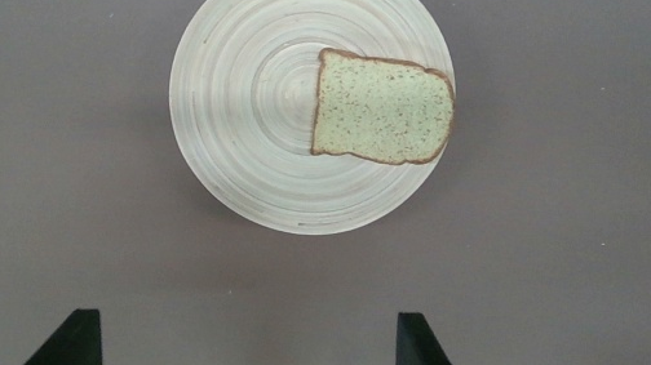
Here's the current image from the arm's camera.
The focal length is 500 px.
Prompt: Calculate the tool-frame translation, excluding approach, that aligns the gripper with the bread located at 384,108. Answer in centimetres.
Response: Right: 11.4 centimeters, up: 5.6 centimeters.

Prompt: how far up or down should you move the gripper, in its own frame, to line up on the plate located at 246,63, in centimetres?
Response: Up: 10.3 centimeters.

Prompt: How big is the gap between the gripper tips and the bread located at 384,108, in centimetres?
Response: 38.2 centimeters.

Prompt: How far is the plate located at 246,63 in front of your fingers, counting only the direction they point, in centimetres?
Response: 38.5 centimeters.

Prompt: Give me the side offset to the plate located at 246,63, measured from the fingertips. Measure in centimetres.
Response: Left: 3.0 centimeters.

